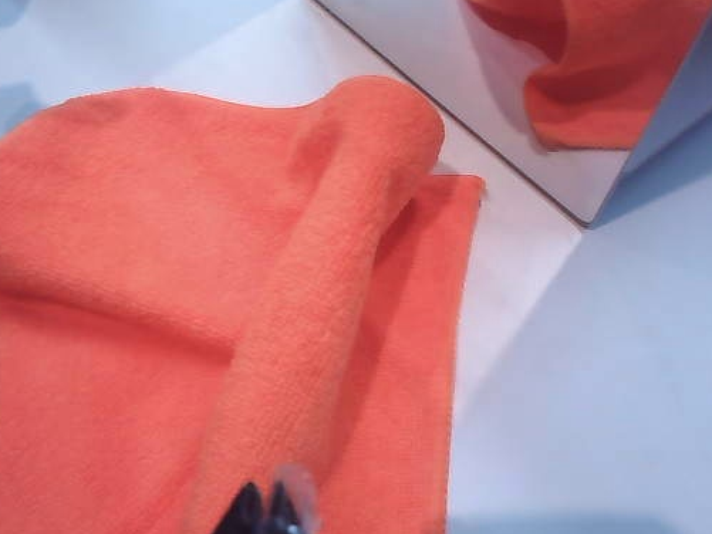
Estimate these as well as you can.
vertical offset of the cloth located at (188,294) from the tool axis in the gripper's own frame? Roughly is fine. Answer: Down 66 mm.
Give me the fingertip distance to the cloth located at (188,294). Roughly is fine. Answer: Approximately 162 mm.
